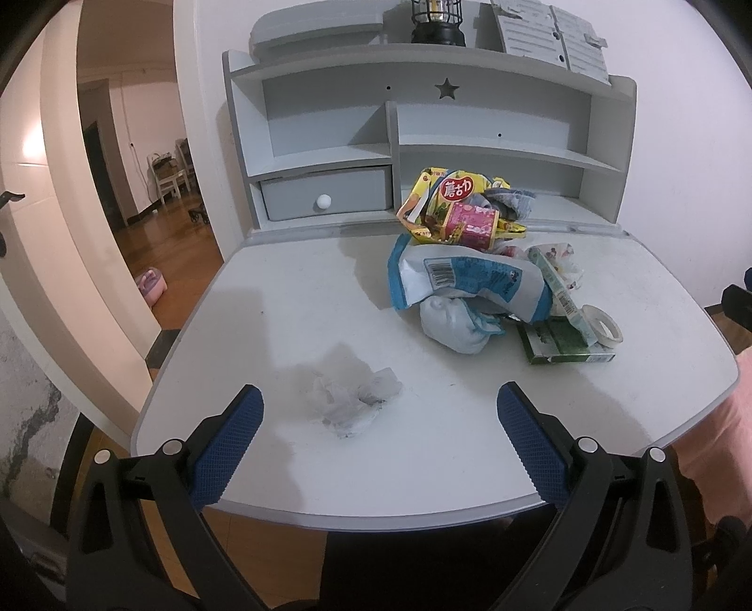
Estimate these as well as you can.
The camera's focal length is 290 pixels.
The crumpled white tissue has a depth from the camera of 8.2 in.
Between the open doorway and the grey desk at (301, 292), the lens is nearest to the grey desk.
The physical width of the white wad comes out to 1.5 in.
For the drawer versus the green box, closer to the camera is the green box.
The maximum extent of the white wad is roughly 2.6 in.
